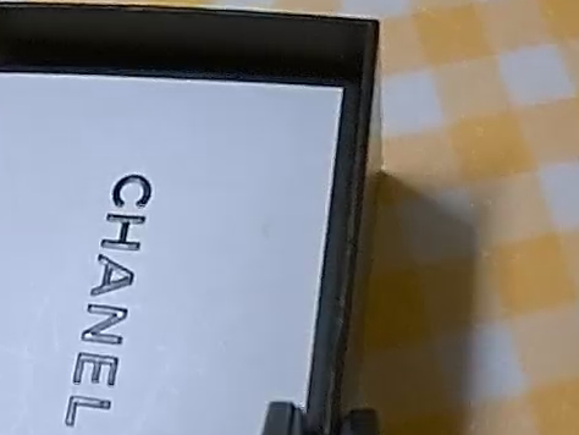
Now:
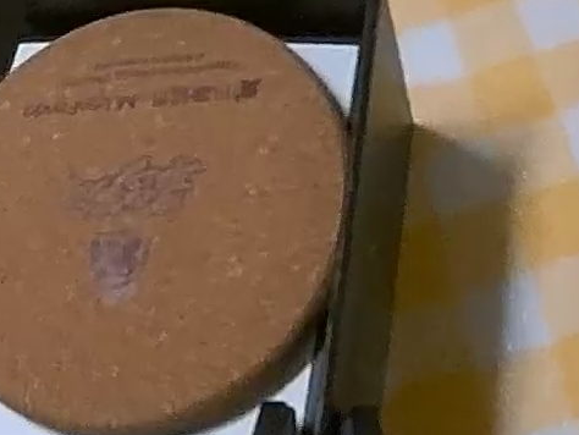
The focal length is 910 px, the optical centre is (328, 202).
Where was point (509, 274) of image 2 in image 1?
[484, 324]
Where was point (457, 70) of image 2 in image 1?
[437, 119]
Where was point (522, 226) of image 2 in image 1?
[497, 278]
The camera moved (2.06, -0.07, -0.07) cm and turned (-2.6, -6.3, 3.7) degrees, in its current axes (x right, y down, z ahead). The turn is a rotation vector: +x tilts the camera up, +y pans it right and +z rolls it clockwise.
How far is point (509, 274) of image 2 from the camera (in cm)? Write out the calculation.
Match in image 1: (484, 324)
Lens distortion: small
Without the rotation = (484, 324) rotated by (2.6, 6.3, -3.7) degrees = (595, 271)
Parallax in x = 595 − 509 = 86 px
Pixels from centre = 595 − 328 = 267 px
Depth = (focal length × move right − pixels from centre × move ahead) ÷ parallax = (910 × 2.06 − 267 × (-0.07)) ÷ 86 = (1874.6 − (-18.69)) ÷ 86 = 1893.29 ÷ 86 = 22.0 cm
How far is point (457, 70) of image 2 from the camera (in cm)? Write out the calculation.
Match in image 1: (437, 119)
Lens distortion: small
Without the rotation = (437, 119) rotated by (2.6, 6.3, -3.7) degrees = (534, 65)
Parallax in x = 534 − 457 = 77 px
Pixels from centre = 534 − 328 = 206 px
Depth = (focal length × move right − pixels from centre × move ahead) ÷ parallax = (910 × 2.06 − 206 × (-0.07)) ÷ 77 = (1874.6 − (-14.42)) ÷ 77 = 1889.02 ÷ 77 = 24.5 cm
